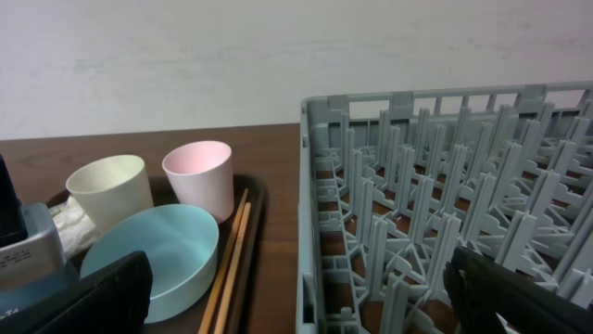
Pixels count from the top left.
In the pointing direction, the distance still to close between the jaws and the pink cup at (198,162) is 0.271 metres.
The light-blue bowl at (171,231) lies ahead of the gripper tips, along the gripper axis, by 0.201 metres.
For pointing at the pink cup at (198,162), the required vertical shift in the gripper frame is down.
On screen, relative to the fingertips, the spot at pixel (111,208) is higher.
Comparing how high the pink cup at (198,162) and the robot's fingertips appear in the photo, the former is higher.
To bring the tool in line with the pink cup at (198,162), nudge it left.
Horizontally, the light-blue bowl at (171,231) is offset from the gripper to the left.
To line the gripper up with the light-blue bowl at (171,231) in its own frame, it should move 0.137 metres left and 0.134 metres down.
